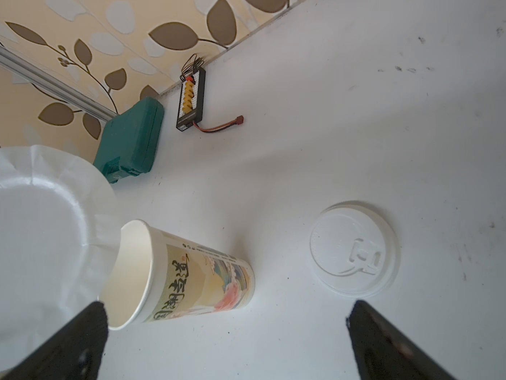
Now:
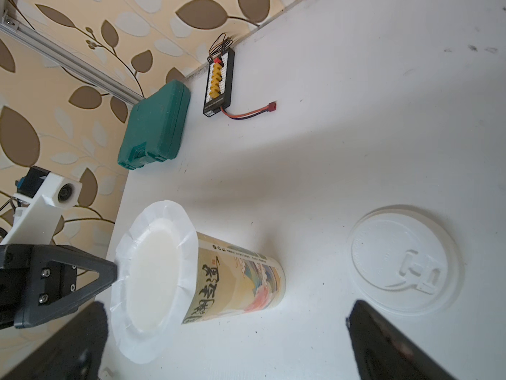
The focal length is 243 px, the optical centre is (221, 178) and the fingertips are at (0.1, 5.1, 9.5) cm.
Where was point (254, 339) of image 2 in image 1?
[226, 340]
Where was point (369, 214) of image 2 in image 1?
[324, 211]
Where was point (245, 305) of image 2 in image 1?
[215, 302]
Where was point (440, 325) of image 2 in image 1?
[385, 302]
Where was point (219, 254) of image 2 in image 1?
[189, 252]
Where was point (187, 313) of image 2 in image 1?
[156, 308]
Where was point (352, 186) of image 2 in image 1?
[310, 187]
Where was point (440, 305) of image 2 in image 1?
[383, 284]
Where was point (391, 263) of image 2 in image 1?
[342, 252]
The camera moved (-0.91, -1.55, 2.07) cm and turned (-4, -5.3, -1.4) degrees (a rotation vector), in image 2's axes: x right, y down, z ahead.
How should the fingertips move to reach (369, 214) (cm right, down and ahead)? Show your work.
Same point in image 1: (324, 211)
Lens distortion: small
Corrected for the turn = (324, 211) rotated by (4, 5.3, 1.4) degrees = (350, 198)
Disparity in x = 350 − 369 = -19 px
Pixels from centre = 350 − 221 = 129 px
Depth = (focal length × move right − pixels from centre × move ahead) / disparity = (243 × (-0.91) − 129 × 2.07) / (-19) = (-221.13 − 267.03) / (-19) = -488.16 / (-19) = 25.7 cm
Right of the camera ≈ 15.6 cm
Down from the camera ≈ 3.5 cm
From the fingertips = (right, down, depth) − fingertips = (15.6, 3.5, 25.7) − (0.1, 5.1, 9.5) = (15.5, -1.6, 16.2) cm
Would closing now pinch that exact spot? no
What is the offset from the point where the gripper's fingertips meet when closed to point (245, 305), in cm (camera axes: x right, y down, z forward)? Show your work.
Same point in image 1: (215, 302)
Lens distortion: small
Corrected for the turn = (215, 302) rotated by (4, 5.3, 1.4) degrees = (235, 282)
Disparity in y = 282 − 305 = -23 px
Pixels from centre = 282 − 178 = 104 px
Depth = (focal length × move down − pixels from centre × move ahead) / disparity = (243 × (-1.55) − 104 × 2.07) / (-23) = (-376.65 − 215.28) / (-23) = -591.93 / (-23) = 25.7 cm
Right of the camera ≈ 2.6 cm
Down from the camera ≈ 12.5 cm
From the fingertips = (right, down, depth) − fingertips = (2.6, 12.5, 25.7) − (0.1, 5.1, 9.5) = (2.5, 7.4, 16.2) cm
Would closing now pinch that exact spot? no
